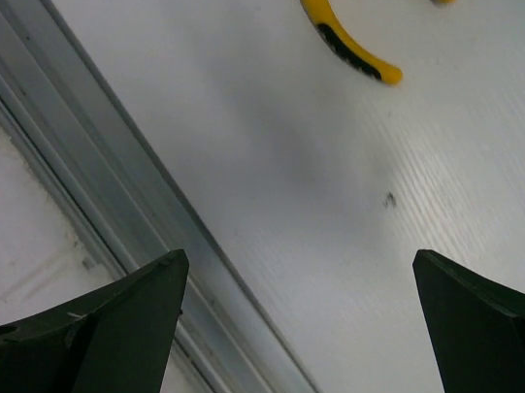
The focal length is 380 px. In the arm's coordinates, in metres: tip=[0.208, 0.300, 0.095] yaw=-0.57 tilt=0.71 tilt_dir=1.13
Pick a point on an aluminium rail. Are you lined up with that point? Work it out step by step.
Aluminium rail: pixel (135, 207)
Spot straight below the gripper: (318, 213)
Offset right in the image ≈ -0.132 m
Offset up in the image ≈ 0.001 m
Image right, in the arm's axes = (cos(yaw), sin(yaw)) = (cos(-0.57), sin(-0.57)) = (0.842, -0.540)
Image up, in the arm's axes = (-sin(yaw), cos(yaw)) = (0.540, 0.842)
Move = offset right × image right + offset up × image up = -0.132 × (0.842, -0.540) + 0.001 × (0.540, 0.842) = (-0.111, 0.072) m
Target = tip + move = (0.208, 0.300) + (-0.111, 0.072) = (0.097, 0.372) m
Length of the move = √((-0.111)² + 0.072²) = 0.132 m
Lined up (within 0.02 m)? 0.132 ≥ 0.02, so no
